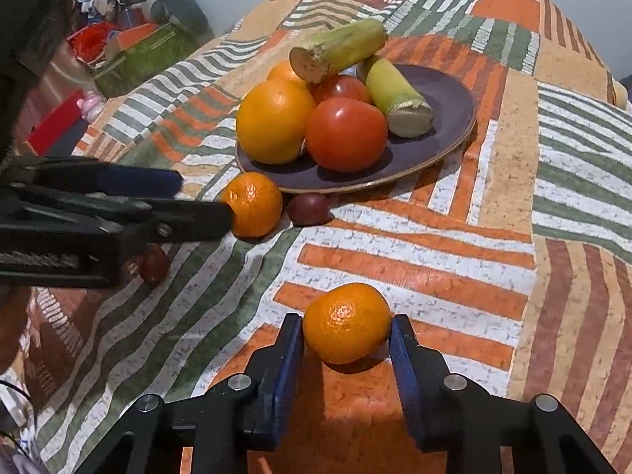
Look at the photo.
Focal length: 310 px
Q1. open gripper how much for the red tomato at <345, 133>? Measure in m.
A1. About 0.049 meters across.

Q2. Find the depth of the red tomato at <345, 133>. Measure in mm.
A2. I'd estimate 169 millimeters.

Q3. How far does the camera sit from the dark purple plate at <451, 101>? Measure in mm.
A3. Roughly 211 millimeters from the viewpoint.

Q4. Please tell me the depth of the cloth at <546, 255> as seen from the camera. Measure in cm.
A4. I'd say 13.0 centimeters.

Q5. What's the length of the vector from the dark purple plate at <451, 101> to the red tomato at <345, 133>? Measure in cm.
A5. Around 10.5 centimeters, point to point.

